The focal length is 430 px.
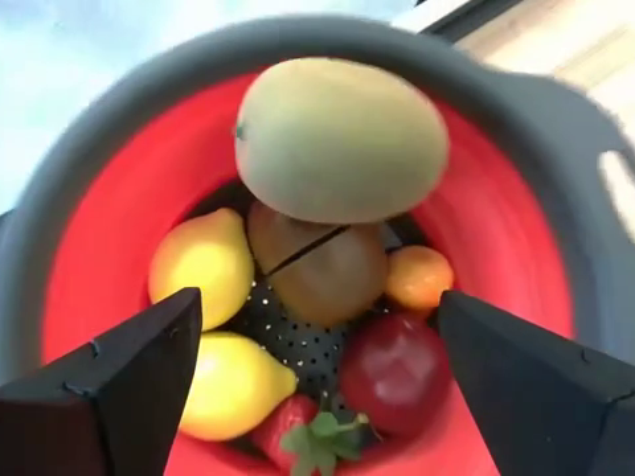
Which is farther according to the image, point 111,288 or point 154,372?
point 111,288

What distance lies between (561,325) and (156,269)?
0.148 meters

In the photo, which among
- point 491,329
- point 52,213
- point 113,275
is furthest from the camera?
point 113,275

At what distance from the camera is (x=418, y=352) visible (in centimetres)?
17.4

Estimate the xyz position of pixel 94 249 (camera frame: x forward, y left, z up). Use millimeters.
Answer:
(149, 81, -4)

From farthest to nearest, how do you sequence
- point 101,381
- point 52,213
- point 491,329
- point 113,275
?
point 113,275 > point 52,213 > point 491,329 > point 101,381

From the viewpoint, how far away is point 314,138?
127mm

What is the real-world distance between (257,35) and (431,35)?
0.282 metres

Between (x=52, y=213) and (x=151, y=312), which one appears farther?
(x=52, y=213)

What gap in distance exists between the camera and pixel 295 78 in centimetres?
13.1

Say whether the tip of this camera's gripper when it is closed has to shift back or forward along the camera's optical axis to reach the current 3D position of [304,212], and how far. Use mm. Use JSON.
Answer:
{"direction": "forward", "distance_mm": 29}

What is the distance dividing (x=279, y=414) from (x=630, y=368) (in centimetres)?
13.9

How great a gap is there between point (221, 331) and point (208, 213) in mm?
51

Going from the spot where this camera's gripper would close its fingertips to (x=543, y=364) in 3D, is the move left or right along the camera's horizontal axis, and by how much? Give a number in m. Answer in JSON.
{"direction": "right", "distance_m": 0.036}

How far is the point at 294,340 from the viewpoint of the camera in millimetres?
197

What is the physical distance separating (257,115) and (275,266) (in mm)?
62

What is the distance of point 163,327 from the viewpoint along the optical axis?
80mm

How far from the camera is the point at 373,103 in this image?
13.0 cm

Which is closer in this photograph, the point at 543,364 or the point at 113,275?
the point at 543,364

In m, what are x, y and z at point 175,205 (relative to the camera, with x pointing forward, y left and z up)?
(0.167, 0.057, 0.013)

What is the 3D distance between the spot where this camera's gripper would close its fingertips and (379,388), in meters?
0.074

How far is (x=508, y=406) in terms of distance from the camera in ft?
0.267

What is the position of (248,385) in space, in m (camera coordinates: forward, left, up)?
(0.168, 0.028, -0.059)

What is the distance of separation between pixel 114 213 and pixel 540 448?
0.462 ft

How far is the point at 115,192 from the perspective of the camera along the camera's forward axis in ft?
0.474

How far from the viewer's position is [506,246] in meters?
0.159

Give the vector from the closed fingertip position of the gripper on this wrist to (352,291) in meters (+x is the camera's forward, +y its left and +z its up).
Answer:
(0.062, -0.013, -0.001)
